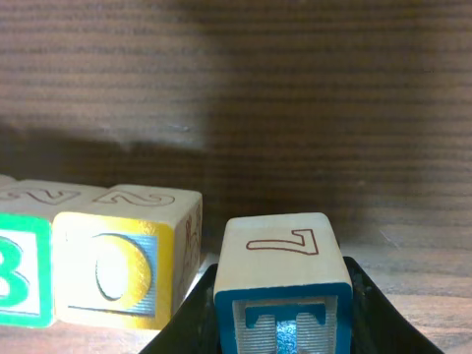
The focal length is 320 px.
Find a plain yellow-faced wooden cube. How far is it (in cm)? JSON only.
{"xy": [127, 237], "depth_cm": 7.6}
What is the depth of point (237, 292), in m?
0.068
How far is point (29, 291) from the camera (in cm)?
7.9
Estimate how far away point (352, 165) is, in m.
0.103
